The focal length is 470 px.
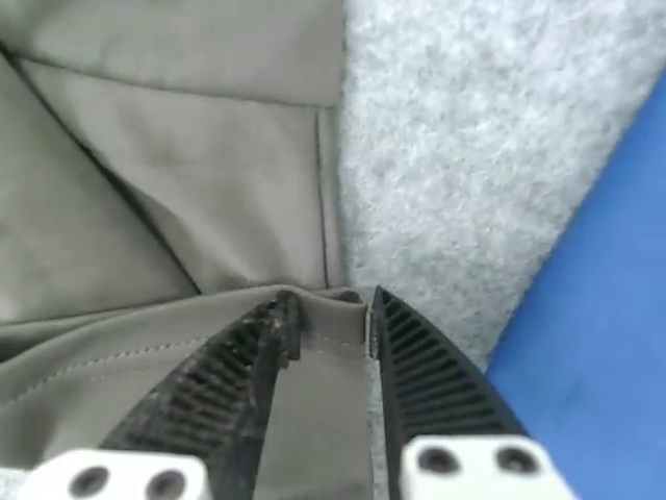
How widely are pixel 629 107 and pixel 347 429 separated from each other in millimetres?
115

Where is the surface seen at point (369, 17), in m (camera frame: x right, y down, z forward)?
(0.009, -0.049, 0.103)

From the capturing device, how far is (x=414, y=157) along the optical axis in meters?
0.116

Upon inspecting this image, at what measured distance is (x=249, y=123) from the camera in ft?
0.366

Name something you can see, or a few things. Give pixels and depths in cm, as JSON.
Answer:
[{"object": "olive cloth", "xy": [156, 207], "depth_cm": 12.1}]

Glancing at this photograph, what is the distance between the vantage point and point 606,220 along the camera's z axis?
0.361ft

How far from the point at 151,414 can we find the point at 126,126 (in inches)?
2.58

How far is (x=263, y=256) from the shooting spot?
124 mm

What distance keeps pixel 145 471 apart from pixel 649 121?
0.121m

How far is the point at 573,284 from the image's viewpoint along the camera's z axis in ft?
0.381

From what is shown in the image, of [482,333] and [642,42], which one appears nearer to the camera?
[642,42]

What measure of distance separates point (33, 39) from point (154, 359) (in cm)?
8.6

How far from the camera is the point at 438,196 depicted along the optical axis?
0.395ft

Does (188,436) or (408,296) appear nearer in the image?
(188,436)

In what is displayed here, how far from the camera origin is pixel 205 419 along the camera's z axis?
0.088m

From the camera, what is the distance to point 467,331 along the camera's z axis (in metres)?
0.137

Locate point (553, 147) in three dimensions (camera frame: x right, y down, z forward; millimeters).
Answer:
(55, -23, 115)

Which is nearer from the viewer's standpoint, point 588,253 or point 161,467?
point 161,467
